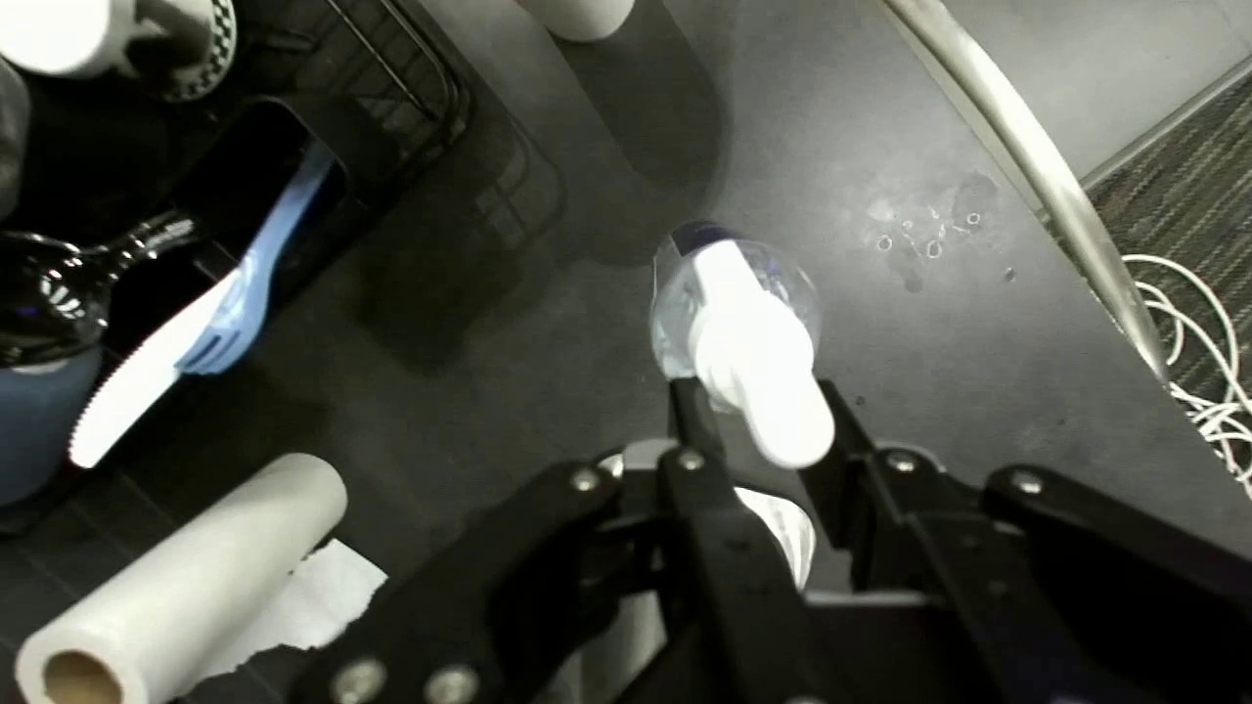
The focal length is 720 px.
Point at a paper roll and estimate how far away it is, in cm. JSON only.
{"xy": [123, 648], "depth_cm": 34.7}
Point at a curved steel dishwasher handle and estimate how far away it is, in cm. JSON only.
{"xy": [1045, 169], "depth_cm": 50.6}
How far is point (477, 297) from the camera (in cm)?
48.7
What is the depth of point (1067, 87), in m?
1.219
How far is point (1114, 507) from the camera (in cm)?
11.4
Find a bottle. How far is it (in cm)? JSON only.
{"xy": [737, 311], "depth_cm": 17.7}
